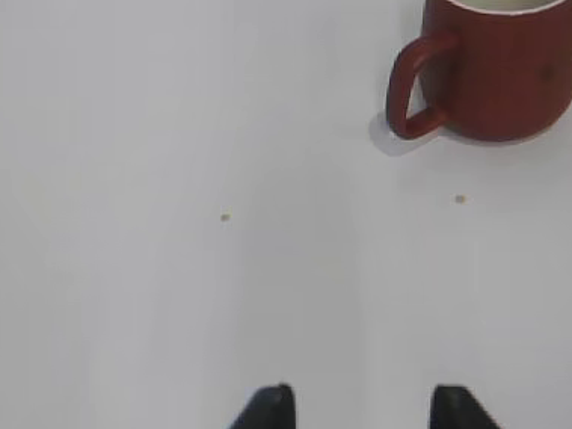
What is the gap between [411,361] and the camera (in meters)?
0.31

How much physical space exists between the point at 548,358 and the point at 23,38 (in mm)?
415

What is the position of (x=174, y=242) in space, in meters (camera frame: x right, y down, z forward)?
(-0.057, 0.014, 0.383)

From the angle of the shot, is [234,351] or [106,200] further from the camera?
[106,200]

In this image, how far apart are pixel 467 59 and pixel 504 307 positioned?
130 millimetres

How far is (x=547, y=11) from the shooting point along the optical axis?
354 millimetres

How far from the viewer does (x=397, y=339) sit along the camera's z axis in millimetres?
322

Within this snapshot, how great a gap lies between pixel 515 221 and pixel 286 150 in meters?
0.14

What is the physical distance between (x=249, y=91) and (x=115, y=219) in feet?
0.41

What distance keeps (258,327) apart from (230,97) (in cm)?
18.0

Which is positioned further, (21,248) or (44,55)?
(44,55)

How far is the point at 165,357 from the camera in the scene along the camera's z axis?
333 mm

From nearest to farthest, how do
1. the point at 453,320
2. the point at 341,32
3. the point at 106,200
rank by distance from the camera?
the point at 453,320 < the point at 106,200 < the point at 341,32

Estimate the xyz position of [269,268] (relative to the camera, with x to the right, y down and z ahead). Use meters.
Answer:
(-0.008, 0.026, 0.362)

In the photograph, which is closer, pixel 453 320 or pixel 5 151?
pixel 453 320

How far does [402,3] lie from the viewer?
0.52 metres

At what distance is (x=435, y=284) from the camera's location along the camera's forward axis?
1.119ft

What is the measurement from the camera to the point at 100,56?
1.681ft

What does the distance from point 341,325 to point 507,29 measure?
0.17 m

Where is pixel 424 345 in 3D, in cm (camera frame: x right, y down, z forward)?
(6.1, 5.7, 31.9)

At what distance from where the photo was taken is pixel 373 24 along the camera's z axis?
0.51m

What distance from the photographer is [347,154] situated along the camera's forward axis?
41.4 cm

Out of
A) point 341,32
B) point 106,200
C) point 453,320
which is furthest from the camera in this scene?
point 341,32
